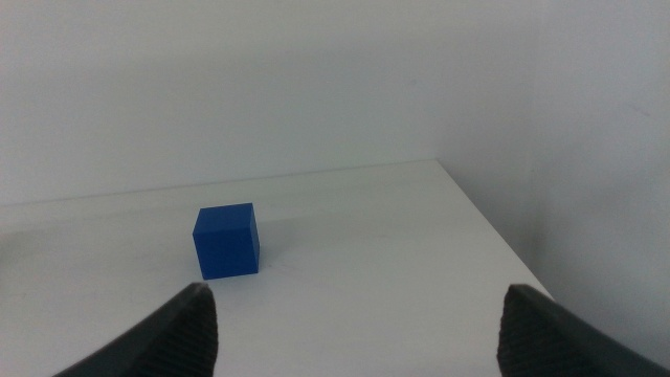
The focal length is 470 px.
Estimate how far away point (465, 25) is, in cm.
60.5
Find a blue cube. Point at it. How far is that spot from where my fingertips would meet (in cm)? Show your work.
Where the fingertips would meet: at (357, 318), depth ≈ 11.9 cm
Blue cube: at (224, 230), depth ≈ 42.8 cm
Forward = object depth − fingertip depth = 42.8 − 11.9 = 30.9 cm
Right of the fingertips ≈ -10.1 cm
Down from the fingertips ≈ 0.4 cm
Total distance = √(forward² + right² + down²) = √(30.9² + (-10.1)² + 0.4²) = 32.5 cm
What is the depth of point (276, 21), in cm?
58.1
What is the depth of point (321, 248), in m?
0.486
